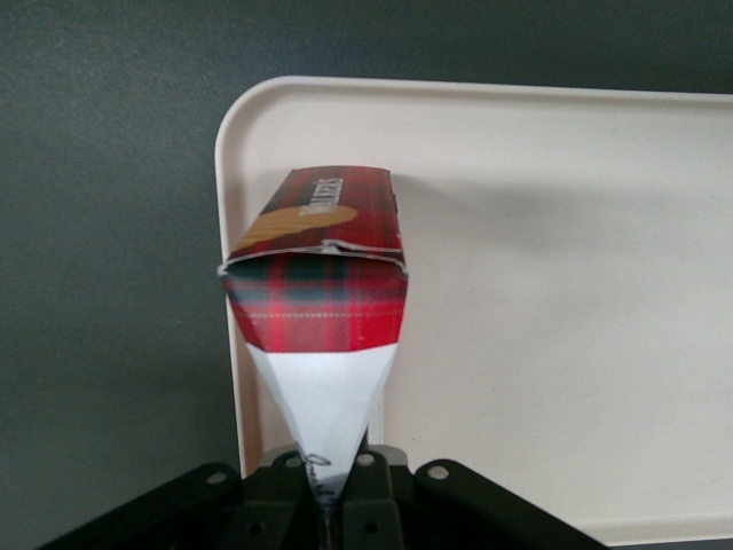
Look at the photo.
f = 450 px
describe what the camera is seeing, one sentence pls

A black gripper is holding the white flap of a red tartan Walkers box over a cream tray on a dark surface.

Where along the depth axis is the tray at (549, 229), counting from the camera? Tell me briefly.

About 0.221 metres from the camera.

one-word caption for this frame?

Packaging

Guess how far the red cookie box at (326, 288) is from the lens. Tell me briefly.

Roughly 0.089 metres from the viewpoint.

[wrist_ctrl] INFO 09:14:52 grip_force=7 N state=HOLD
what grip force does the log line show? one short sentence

The logged grip force is 7 N.

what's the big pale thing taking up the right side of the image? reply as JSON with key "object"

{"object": "tray"}

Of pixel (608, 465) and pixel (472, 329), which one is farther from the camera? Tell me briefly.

I'd go with pixel (608, 465).

